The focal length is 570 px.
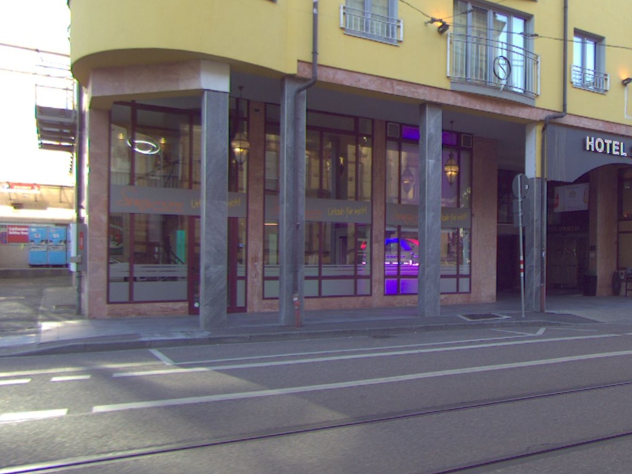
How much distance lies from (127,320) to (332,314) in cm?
371

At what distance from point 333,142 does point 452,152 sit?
4.50m

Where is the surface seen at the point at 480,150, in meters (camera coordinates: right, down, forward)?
(5.21, -2.64, 17.59)

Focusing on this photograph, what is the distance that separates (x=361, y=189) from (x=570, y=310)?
20.8 ft

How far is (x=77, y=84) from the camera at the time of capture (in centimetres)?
1577

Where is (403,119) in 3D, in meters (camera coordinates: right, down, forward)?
(2.88, -3.68, 18.54)

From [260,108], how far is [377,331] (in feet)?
25.5

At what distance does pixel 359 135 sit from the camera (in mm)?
17464

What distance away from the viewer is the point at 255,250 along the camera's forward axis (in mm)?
14689

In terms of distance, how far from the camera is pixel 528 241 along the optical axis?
14.7 m

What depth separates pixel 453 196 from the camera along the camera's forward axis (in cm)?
1712

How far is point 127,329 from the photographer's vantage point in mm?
8918

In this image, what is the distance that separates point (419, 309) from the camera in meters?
12.7

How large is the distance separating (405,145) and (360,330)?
8708 mm

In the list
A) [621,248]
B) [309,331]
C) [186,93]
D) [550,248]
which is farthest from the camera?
[550,248]

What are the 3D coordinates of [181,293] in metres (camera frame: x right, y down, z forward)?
(-2.99, 1.24, 13.48)

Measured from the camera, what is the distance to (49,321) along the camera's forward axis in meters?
9.41

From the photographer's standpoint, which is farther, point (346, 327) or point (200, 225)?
point (200, 225)

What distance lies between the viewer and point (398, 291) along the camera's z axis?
15934mm

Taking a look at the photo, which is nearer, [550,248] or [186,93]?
[186,93]

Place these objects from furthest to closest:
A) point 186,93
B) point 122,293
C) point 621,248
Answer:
1. point 621,248
2. point 186,93
3. point 122,293

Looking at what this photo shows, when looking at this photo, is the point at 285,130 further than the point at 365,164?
No

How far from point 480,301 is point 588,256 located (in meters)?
9.83
